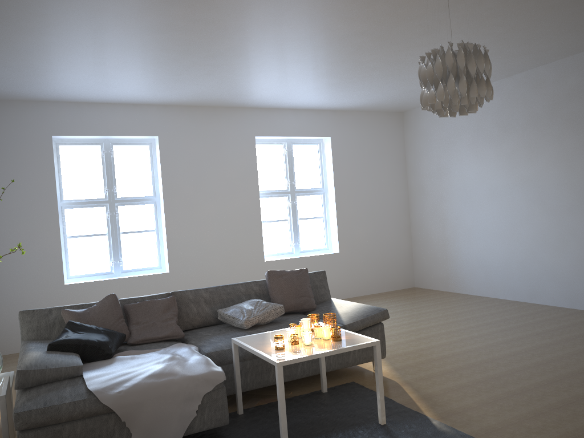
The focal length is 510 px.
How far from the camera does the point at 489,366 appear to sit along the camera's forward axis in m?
3.92

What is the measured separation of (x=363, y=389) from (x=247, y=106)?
4362 mm

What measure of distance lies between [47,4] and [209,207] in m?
3.51

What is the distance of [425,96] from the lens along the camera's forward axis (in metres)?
2.54

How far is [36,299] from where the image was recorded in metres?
5.68

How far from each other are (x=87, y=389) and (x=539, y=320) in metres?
4.49

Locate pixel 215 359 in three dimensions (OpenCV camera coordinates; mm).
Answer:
(-512, 885, 3374)

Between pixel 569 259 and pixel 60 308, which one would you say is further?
pixel 569 259

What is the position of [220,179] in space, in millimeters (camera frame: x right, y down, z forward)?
(-944, -620, 6667)

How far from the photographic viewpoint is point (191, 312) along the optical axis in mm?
4104

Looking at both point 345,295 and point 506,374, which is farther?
point 345,295

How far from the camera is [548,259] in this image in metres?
5.93

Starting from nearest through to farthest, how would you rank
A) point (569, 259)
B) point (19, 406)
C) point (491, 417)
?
point (19, 406)
point (491, 417)
point (569, 259)

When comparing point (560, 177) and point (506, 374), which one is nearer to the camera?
point (506, 374)

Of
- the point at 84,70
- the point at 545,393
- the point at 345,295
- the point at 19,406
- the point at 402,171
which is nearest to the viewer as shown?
the point at 19,406

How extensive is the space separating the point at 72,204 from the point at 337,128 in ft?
12.5

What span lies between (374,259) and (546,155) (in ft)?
9.38

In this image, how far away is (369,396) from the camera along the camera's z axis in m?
3.46

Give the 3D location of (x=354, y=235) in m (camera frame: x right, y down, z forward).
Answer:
(0.94, 0.12, 7.59)

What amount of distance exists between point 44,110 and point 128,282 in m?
2.18

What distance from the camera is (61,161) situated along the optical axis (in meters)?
6.05

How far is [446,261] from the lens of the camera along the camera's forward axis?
7430 millimetres

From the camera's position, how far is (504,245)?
6.48 meters
